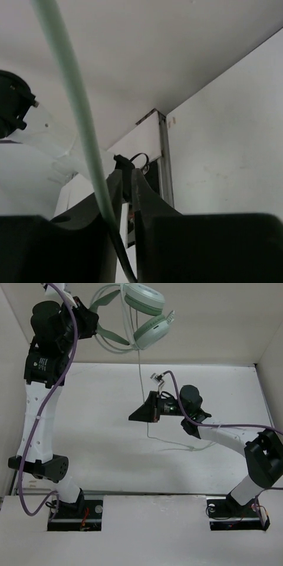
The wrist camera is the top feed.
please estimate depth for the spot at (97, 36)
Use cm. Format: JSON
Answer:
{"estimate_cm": 59.8}
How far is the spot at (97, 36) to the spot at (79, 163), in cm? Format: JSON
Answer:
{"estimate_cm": 35.5}
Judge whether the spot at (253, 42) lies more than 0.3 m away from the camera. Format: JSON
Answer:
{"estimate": true}
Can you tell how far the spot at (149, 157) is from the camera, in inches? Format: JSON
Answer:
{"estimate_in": 25.1}
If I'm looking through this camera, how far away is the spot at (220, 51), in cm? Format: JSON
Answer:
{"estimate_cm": 63.8}
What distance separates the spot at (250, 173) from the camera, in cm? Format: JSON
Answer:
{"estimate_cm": 39.6}
